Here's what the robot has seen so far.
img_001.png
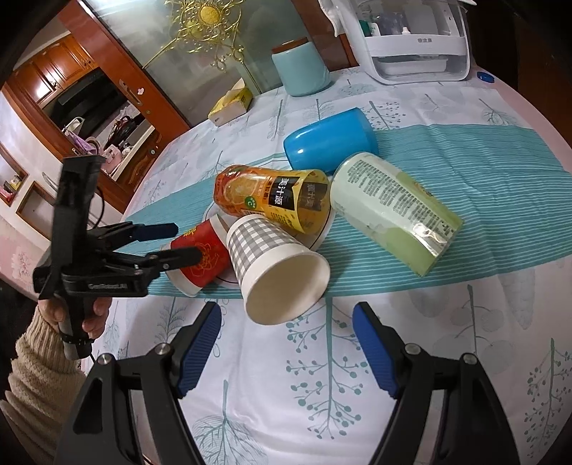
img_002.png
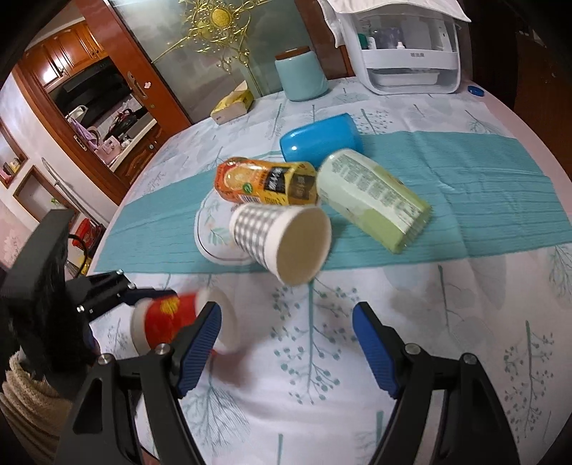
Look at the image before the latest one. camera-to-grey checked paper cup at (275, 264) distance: 144 mm
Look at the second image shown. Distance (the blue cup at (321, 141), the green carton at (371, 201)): 121 mm
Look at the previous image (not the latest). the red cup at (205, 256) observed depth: 211 mm
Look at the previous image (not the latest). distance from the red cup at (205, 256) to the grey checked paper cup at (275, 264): 100 mm
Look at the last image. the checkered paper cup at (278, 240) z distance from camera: 162 mm
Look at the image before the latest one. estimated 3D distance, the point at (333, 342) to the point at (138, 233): 236 mm
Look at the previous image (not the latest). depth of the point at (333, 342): 164 mm
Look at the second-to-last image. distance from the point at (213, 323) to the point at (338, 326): 107 mm
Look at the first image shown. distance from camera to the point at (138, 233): 213 mm
